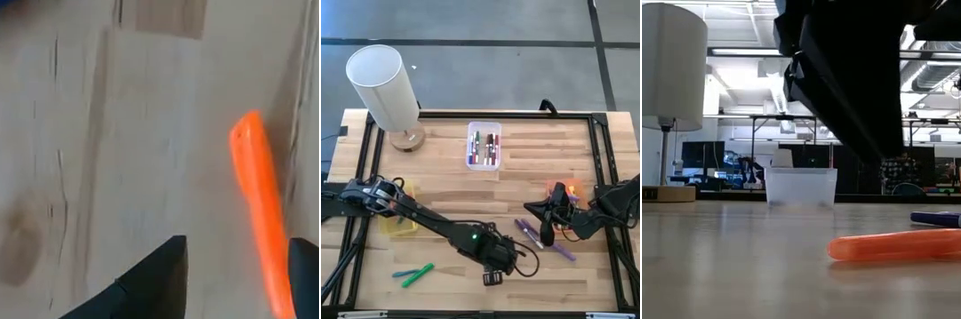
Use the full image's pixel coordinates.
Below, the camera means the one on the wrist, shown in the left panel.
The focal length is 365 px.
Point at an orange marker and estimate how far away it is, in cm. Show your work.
Position in the image: (260, 208)
Endpoints: (241, 117), (293, 318)
Size in the image = √((293 - 241)² + (318 - 117)²) = 208 px
Actual size ≈ 8.1 cm
Depth = focal length × actual size / size in the image = 365 × 8.1 / 208 = 14.2 cm
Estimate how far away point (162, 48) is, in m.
0.146
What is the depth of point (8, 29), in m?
0.144
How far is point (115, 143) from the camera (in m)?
0.147
